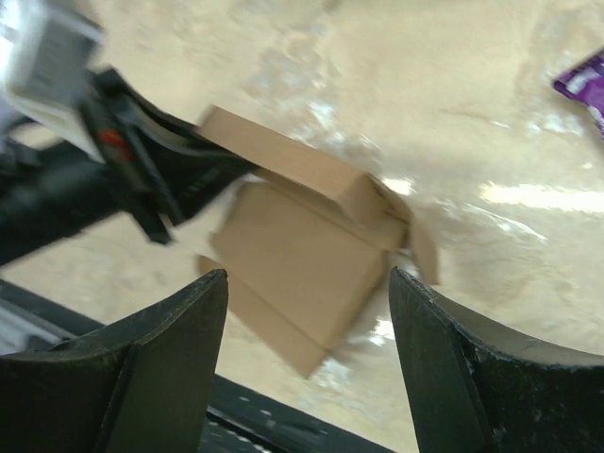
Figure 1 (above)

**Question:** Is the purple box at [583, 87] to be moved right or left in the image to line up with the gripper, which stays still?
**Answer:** left

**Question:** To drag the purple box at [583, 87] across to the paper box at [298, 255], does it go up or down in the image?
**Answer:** down

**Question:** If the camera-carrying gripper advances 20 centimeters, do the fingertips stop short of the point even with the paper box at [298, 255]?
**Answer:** nope

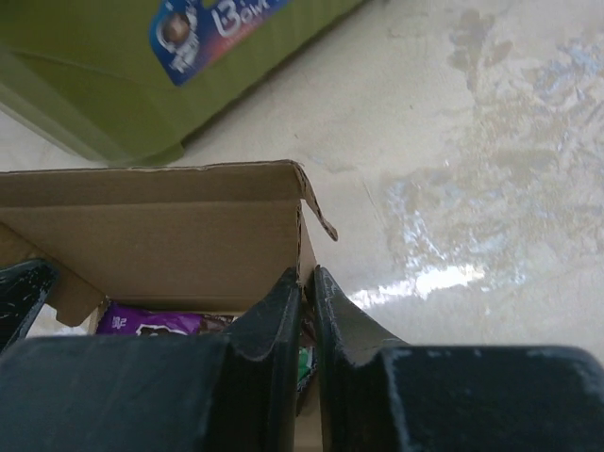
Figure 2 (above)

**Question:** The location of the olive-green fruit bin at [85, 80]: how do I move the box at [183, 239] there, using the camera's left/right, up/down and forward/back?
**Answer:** left by 4.9 centimeters, up by 7.0 centimeters and forward by 1.4 centimeters

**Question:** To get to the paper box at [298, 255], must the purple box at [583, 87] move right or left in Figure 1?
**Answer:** left

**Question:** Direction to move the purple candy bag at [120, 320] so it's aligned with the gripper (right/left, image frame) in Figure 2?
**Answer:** right

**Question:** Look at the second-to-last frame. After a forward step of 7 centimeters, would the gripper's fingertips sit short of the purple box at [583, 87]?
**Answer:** yep

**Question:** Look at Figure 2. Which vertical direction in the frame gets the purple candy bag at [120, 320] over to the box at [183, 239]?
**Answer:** up

